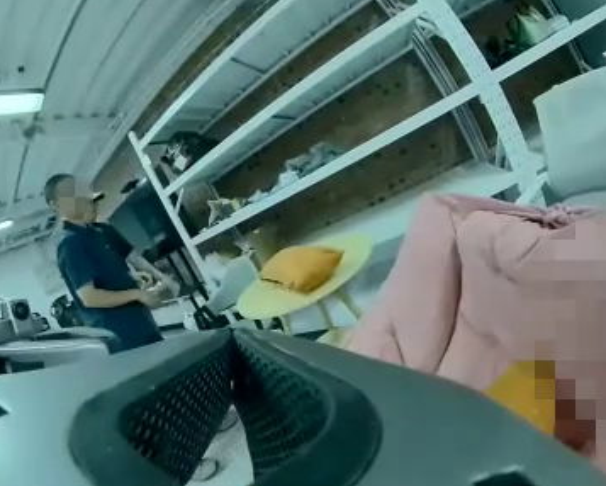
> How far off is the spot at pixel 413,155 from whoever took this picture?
69.1 in
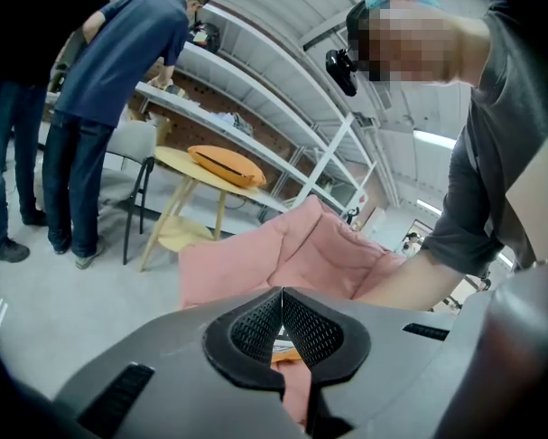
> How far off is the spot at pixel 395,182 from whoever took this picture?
122.7 in
